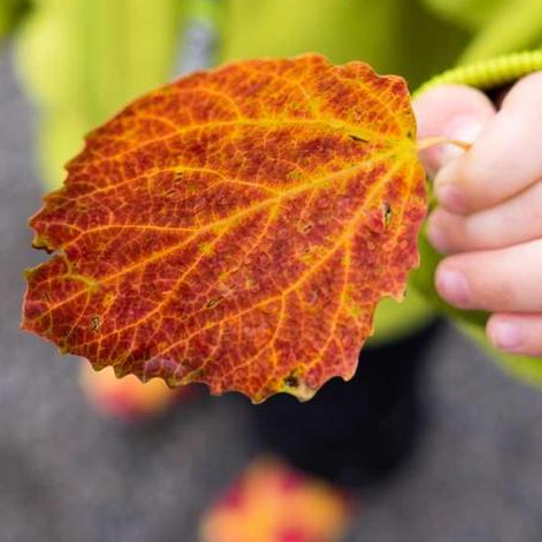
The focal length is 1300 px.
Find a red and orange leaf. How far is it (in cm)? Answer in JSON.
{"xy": [237, 230], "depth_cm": 21.1}
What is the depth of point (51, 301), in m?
0.208
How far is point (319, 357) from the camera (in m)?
0.207
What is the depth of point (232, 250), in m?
0.211
